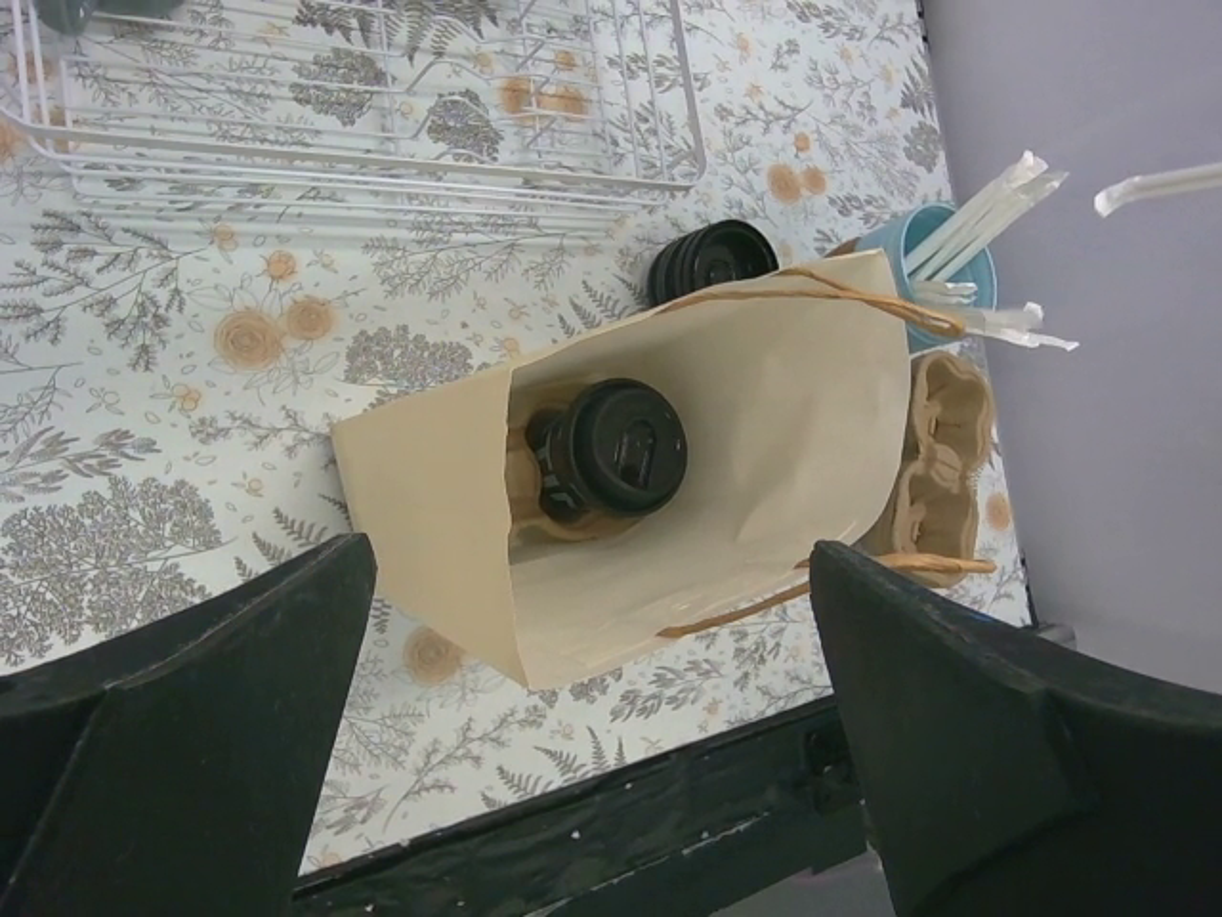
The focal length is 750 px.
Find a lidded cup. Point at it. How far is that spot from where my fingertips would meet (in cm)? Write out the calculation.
Where the fingertips would meet: pixel (589, 556), depth ≈ 14.9 cm
Lidded cup: pixel (631, 449), depth ≈ 46.3 cm
Forward = object depth - fingertip depth = 46.3 - 14.9 = 31.4 cm
Right of the fingertips ≈ 2.3 cm
Down from the fingertips ≈ -2.8 cm
Distance = sqrt(forward^2 + right^2 + down^2) = sqrt(31.4^2 + 2.3^2 + (-2.8)^2) = 31.6 cm
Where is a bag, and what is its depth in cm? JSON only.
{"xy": [764, 497], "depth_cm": 42.0}
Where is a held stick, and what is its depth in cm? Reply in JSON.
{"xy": [1156, 186], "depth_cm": 68.7}
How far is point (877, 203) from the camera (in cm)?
76.4
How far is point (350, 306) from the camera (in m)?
0.511
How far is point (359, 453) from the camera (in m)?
0.433
